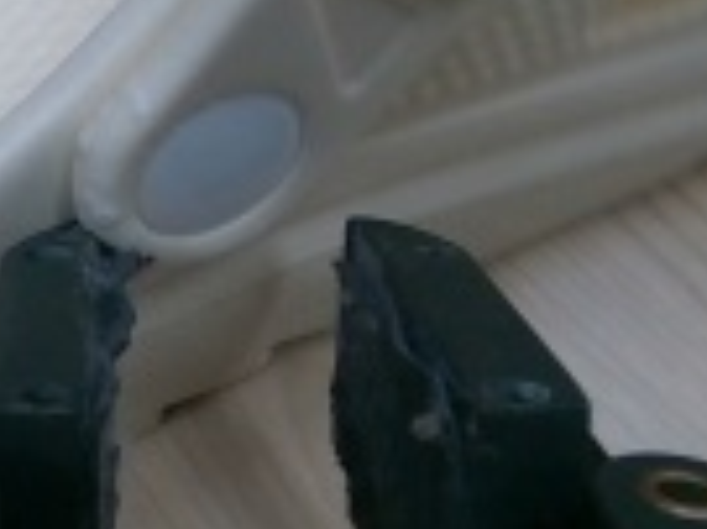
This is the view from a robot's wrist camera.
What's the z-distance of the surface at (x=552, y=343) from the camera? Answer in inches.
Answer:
5.9 inches.
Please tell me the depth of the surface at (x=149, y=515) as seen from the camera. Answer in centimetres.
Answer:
Estimated at 14.0 centimetres.
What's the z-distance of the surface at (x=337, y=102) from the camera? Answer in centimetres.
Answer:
The surface at (x=337, y=102) sits about 9.7 centimetres away.
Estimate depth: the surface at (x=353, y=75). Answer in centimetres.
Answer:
Close to 9.7 centimetres.
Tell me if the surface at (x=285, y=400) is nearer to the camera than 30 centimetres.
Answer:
yes
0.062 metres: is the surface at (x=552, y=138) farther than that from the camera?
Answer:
yes
